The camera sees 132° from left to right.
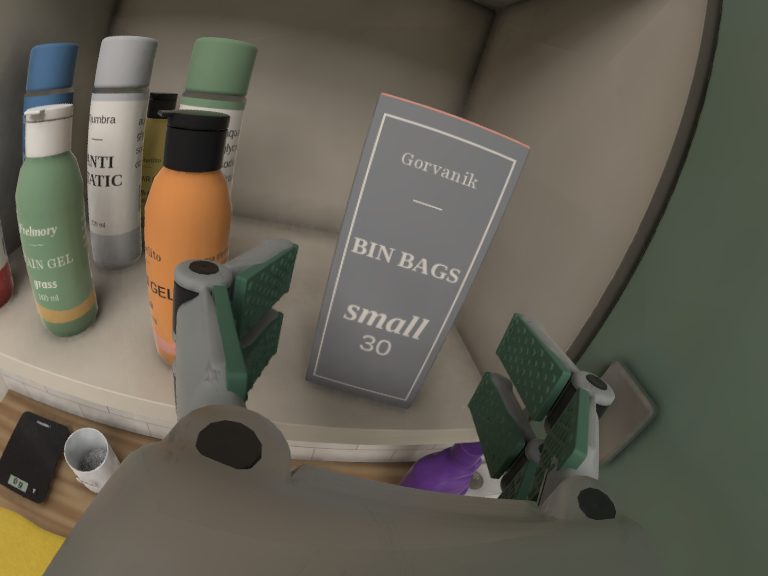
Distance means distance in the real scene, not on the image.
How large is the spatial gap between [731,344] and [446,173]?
5.52 inches

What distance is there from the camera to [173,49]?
25.9 centimetres

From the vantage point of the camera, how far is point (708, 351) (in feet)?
0.28

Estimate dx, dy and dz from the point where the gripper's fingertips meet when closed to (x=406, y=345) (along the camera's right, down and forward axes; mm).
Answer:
(9, 10, 55)

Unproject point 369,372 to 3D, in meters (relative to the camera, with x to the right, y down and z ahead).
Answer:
(-0.009, 0.050, 0.194)

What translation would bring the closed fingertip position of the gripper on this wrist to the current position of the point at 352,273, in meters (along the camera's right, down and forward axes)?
(-0.019, -0.029, 0.037)

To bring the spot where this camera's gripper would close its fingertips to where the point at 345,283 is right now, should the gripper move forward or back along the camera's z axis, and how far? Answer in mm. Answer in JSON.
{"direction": "forward", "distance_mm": 40}

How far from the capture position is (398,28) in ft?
0.98

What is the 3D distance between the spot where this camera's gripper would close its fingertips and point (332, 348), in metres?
0.07

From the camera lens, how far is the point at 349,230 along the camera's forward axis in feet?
0.50

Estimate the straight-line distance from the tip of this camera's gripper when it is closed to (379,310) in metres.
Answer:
0.05

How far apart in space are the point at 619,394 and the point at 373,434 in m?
0.14

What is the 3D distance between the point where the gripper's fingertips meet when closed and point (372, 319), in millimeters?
50

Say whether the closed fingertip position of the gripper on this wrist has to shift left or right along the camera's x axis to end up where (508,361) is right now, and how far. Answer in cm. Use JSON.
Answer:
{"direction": "right", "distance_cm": 4.6}

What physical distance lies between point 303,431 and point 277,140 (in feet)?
1.04

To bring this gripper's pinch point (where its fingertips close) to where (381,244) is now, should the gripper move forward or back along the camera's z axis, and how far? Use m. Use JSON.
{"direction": "forward", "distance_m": 0.028}

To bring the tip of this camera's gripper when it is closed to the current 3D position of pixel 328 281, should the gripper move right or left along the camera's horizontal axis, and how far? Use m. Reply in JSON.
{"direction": "left", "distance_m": 0.031}

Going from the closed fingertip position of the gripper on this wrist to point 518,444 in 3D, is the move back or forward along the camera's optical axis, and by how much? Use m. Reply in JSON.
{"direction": "back", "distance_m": 0.029}

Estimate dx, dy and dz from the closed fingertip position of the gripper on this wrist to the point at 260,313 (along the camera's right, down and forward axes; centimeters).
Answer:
(-4.2, -1.4, -2.7)

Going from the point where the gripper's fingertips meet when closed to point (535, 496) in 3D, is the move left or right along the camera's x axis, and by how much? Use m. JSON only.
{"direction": "right", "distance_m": 0.031}
